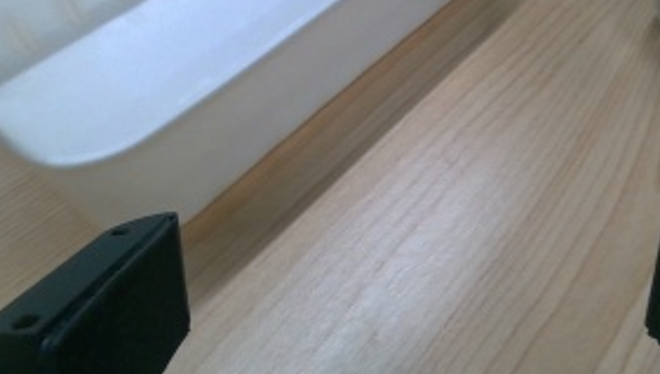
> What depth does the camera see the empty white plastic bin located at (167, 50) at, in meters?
Approx. 0.230 m
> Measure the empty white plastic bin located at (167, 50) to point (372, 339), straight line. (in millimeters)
Approx. 156 mm
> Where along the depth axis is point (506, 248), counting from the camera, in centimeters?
Approx. 15.9 cm
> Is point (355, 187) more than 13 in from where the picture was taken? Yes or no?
No
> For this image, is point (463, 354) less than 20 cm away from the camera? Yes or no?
Yes
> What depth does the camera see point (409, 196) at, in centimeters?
Approx. 17.5 cm
